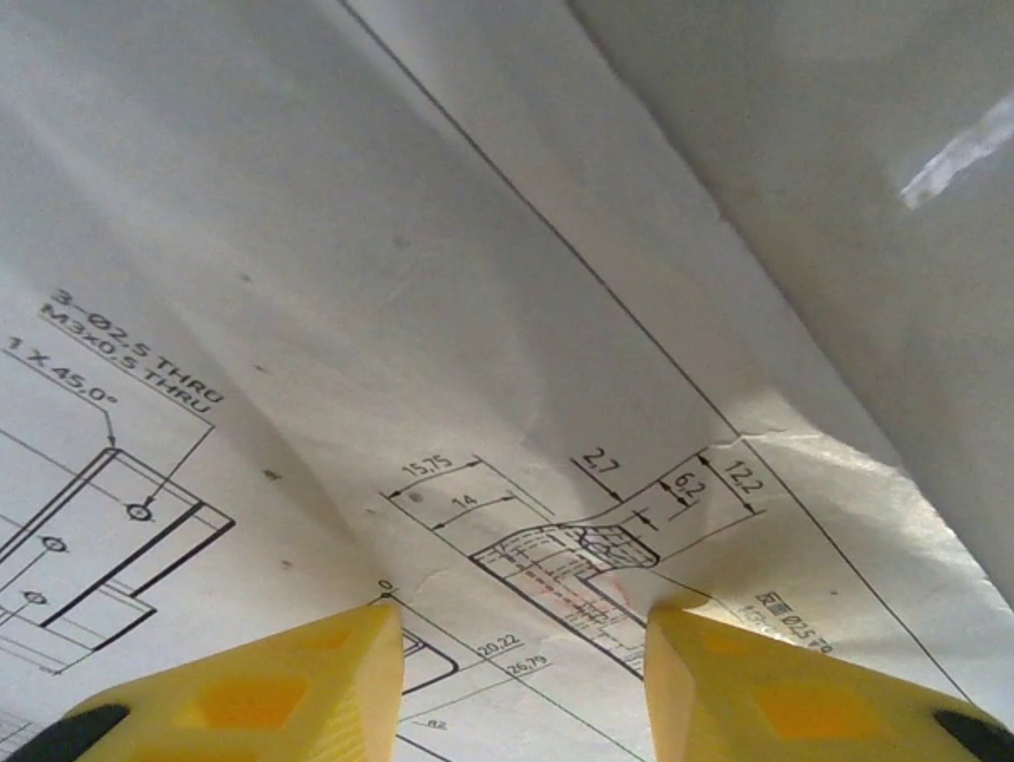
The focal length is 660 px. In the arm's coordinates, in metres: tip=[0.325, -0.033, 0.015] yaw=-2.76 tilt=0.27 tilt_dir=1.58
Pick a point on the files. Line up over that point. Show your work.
Files: pixel (404, 302)
Going straight down, the gripper lands at: (525, 637)
Error right in the image ≈ -0.011 m
Error up in the image ≈ 0.055 m
Image right, in the arm's axes = (cos(yaw), sin(yaw)) = (cos(-2.76), sin(-2.76)) = (-0.928, -0.372)
Image up, in the arm's axes = (-sin(yaw), cos(yaw)) = (0.372, -0.928)
Move = error right × image right + error up × image up = -0.011 × (-0.928, -0.372) + 0.055 × (0.372, -0.928) = (0.031, -0.047) m
Target = tip + move = (0.325, -0.033) + (0.031, -0.047) = (0.356, -0.080) m
Length of the move = √(0.031² + (-0.047)²) = 0.056 m
Already lined up (within 0.02 m)? 0.056 ≥ 0.02, so no
